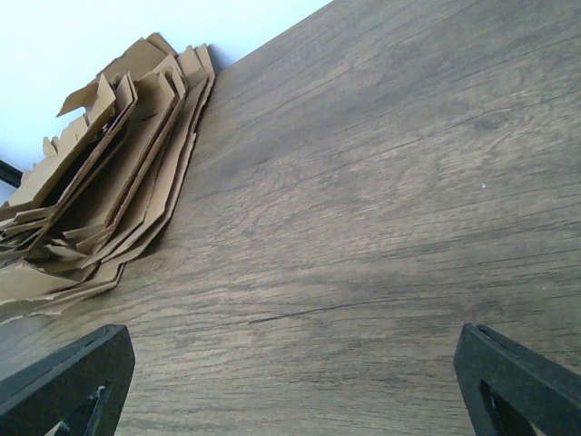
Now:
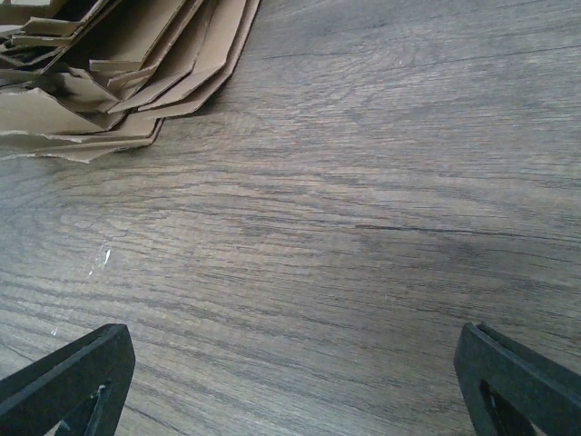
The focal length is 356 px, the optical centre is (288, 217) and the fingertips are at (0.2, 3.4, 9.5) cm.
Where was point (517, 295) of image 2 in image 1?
[352, 353]
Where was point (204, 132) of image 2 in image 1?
[152, 268]
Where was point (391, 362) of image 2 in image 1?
[273, 433]
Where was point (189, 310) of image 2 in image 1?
[137, 424]
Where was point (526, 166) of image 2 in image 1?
[353, 249]
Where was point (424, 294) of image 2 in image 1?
[294, 368]
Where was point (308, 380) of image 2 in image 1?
out of view
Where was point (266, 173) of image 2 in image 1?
[192, 292]
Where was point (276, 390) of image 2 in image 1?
out of view
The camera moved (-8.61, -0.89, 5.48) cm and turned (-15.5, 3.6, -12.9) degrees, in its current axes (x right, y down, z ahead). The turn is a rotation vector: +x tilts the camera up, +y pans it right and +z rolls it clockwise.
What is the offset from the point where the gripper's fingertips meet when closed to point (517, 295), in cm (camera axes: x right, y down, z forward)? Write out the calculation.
In image 1: (352, 353)
Lens distortion: small
Without the rotation = (352, 353) rotated by (15.5, -3.6, 12.9) degrees = (307, 258)
Disparity in x = 307 − 517 = -210 px
Pixels from centre = 307 − 288 = 19 px
Depth = (focal length × move right − pixels from centre × move ahead) ÷ disparity = (356 × (-8.61) − 19 × 5.48) ÷ (-210) = (-3065.16 − 104.12) ÷ (-210) = -3169.28 ÷ (-210) = 15.1 cm
Right of the camera ≈ 9.9 cm
Down from the camera ≈ 3.3 cm
Offset = (right, down, depth) − fingertips = (9.9, 3.3, 15.1) − (0.2, 3.4, 9.5) = (9.7, -0.1, 5.6) cm
If I closed now, would that point be between the fingertips? no
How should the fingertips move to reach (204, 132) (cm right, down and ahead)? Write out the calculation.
In image 1: (152, 268)
Lens distortion: small
Without the rotation = (152, 268) rotated by (15.5, -3.6, 12.9) degrees = (127, 136)
Disparity in x = 127 − 204 = -77 px
Pixels from centre = 127 − 288 = -161 px
Depth = (focal length × move right − pixels from centre × move ahead) ÷ disparity = (356 × (-8.61) − (-161) × 5.48) ÷ (-77) = (-3065.16 − (-882.28)) ÷ (-77) = -2182.88 ÷ (-77) = 28.3 cm
Right of the camera = (x − centre x) × depth ÷ focal length = (204 − 288) × 28.3 ÷ 356 = -6.7 cm
Down from the camera = (y − centre y) × depth ÷ focal length = (132 − 217) × 28.3 ÷ 356 = -6.8 cm
Offset = (right, down, depth) − fingertips = (-6.7, -6.8, 28.3) − (0.2, 3.4, 9.5) = (-6.9, -10.2, 18.8) cm
If I closed now, would that point be between the fingertips? no
